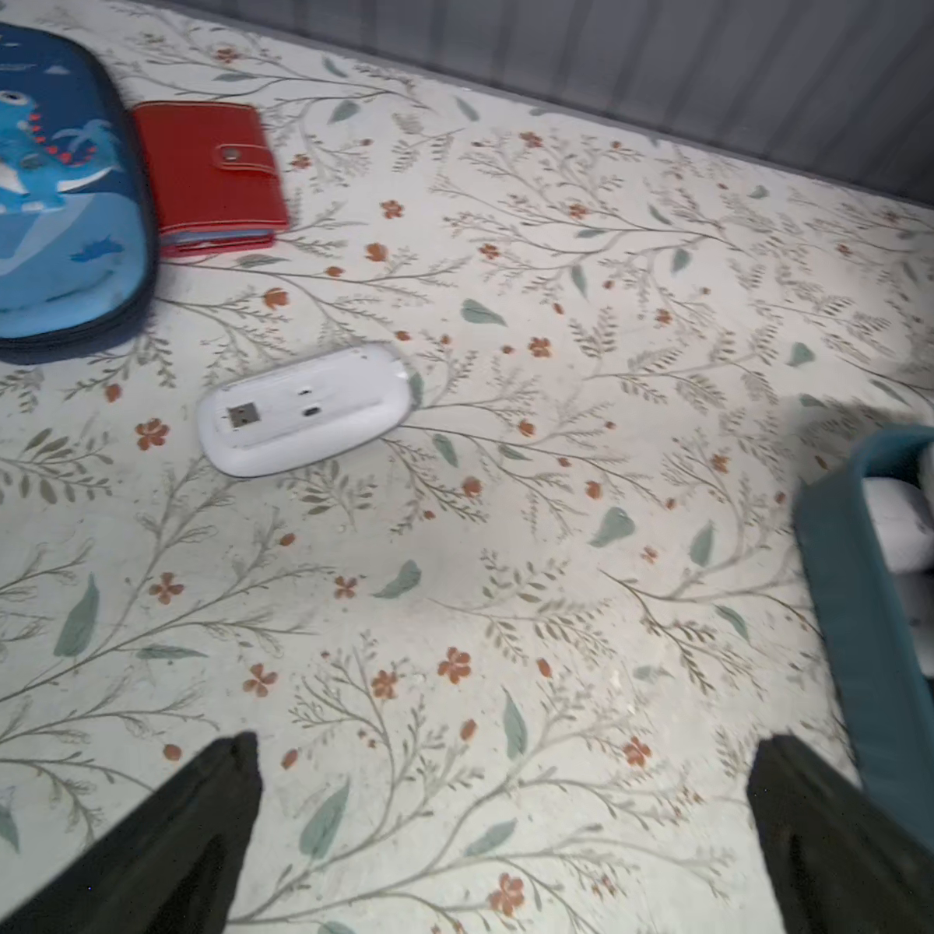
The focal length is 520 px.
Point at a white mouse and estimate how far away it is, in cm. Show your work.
Location: (318, 406)
Edges: (202, 444), (409, 380)
Span in the image = sqrt((409 - 202)^2 + (444 - 380)^2) = 217 px
Real span ≈ 10.9 cm
Depth = focal length * real span / span in the image = 520 * 10.9 / 217 = 26.1 cm
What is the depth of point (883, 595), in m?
0.27
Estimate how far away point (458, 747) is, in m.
0.26
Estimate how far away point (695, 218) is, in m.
0.45
